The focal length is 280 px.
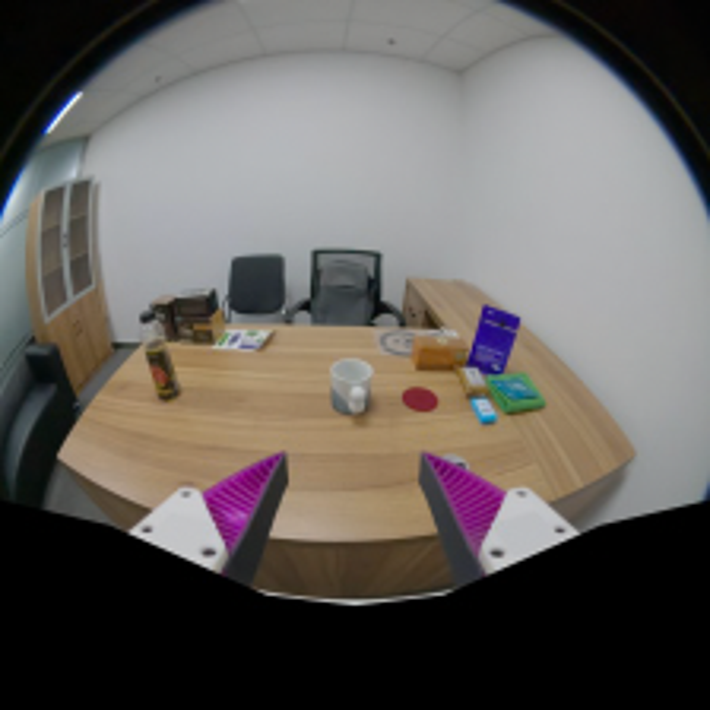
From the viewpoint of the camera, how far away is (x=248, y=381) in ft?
2.223

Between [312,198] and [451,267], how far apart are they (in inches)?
46.50

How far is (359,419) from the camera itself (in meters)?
0.592

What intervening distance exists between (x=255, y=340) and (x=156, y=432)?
0.458m

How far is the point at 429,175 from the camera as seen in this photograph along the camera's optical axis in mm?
1663

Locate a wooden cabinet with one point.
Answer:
(68,255)

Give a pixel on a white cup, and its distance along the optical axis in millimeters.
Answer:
(350, 385), 564 millimeters

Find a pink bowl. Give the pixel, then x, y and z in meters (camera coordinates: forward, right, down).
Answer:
[423, 400], at (0.659, 0.162, 0.116)

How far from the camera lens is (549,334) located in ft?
3.308

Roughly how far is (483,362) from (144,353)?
3.682 ft

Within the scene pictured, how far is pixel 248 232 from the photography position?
69.89 inches

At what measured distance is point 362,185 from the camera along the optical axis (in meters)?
1.683

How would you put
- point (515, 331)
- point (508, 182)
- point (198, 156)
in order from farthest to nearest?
point (198, 156), point (508, 182), point (515, 331)

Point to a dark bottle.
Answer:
(160, 372)

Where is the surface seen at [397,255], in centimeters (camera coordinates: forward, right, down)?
(196.0, 30.5, -73.2)

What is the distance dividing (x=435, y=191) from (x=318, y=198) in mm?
855

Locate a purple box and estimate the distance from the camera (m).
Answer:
(496, 334), 0.733 m

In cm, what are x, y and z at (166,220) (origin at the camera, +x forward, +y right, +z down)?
(160.3, -151.1, -105.7)

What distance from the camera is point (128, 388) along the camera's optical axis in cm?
58.5

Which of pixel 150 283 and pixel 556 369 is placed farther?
pixel 150 283

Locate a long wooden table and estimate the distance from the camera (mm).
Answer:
[271,432], 537 mm

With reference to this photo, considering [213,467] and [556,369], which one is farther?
[556,369]

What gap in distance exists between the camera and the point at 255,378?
691 mm
